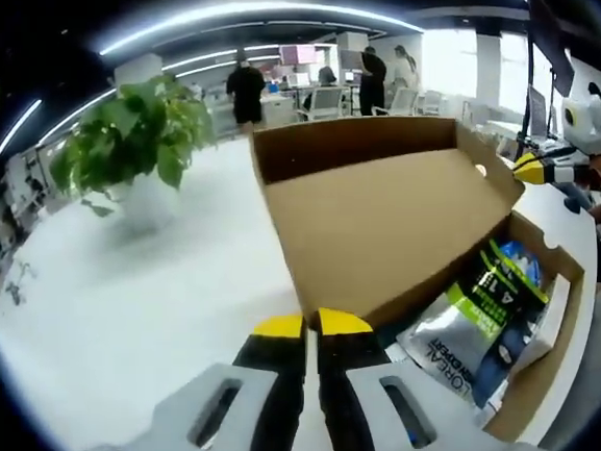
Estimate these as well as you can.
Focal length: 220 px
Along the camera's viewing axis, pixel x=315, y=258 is 153 millimetres out.
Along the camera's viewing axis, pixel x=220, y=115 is 2605 millimetres out.
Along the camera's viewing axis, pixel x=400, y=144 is 227 millimetres out.
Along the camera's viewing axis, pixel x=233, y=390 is 52 millimetres out.
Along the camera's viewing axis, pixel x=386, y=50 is 4345 millimetres out.
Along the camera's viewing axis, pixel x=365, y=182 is 200 millimetres out.
